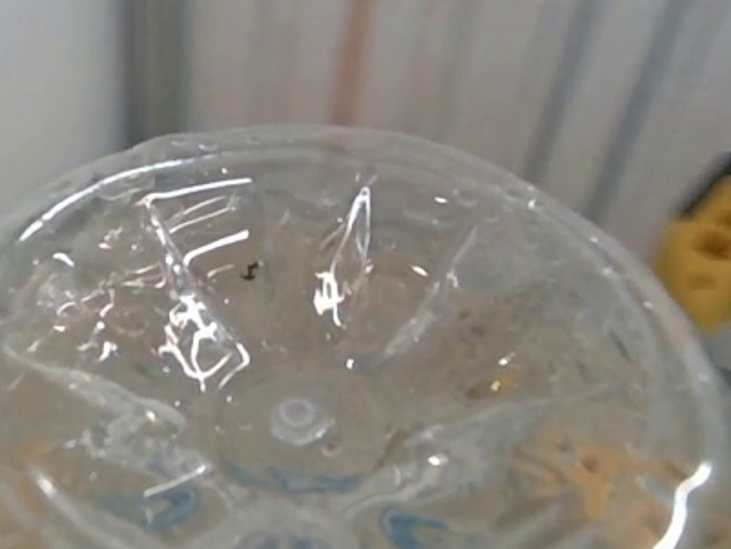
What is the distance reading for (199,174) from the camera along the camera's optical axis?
11.9 cm

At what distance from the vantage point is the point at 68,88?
823 millimetres

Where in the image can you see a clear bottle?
[298,411]

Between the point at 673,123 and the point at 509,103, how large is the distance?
0.156m

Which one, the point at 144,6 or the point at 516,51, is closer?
the point at 516,51

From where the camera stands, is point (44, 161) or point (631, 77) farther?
point (44, 161)

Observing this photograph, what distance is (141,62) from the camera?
2.894ft

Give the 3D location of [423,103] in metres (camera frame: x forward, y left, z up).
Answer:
(0.795, -0.064, 0.192)

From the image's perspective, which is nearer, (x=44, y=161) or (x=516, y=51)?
(x=516, y=51)

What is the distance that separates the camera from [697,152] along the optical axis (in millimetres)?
729

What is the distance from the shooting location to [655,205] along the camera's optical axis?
0.772 metres

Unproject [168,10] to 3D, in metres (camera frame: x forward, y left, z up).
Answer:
(0.826, 0.241, 0.324)

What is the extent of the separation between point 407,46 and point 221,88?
0.253 m

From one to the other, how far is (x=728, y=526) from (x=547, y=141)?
735 mm

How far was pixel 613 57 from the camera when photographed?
703 millimetres

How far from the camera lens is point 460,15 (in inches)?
28.65

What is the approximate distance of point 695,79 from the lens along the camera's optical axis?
691mm

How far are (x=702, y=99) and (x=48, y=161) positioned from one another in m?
0.725
